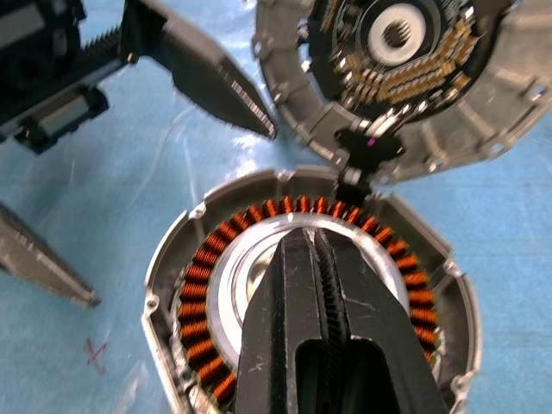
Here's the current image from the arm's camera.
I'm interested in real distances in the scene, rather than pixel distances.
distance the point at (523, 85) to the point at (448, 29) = 3 cm
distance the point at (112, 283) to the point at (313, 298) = 10 cm
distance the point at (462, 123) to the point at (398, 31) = 4 cm
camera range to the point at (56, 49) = 11 cm
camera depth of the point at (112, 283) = 14 cm
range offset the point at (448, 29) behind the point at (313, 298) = 3 cm
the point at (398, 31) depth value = 11 cm
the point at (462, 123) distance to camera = 11 cm
